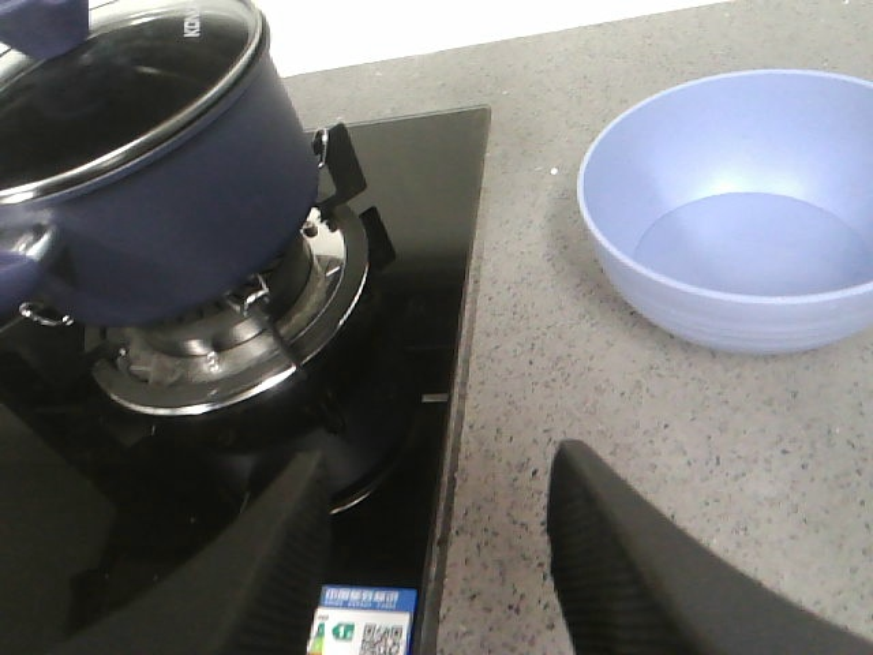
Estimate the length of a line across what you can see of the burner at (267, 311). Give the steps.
Actual size ≈ 16.1 cm
Edges: (112, 396), (367, 258)
Size in pixels = √((367 − 112)² + (396 − 258)²) = 290 px
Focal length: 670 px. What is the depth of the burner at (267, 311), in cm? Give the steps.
Distance from the camera = focal length × actual size / size in pixels = 670 × 16.1 / 290 = 37.2 cm
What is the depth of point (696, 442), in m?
0.286
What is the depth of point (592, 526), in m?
0.091
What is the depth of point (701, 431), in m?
0.289
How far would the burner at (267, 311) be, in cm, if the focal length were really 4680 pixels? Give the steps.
Distance from the camera = focal length × actual size / size in pixels = 4680 × 16.1 / 290 = 259.8 cm
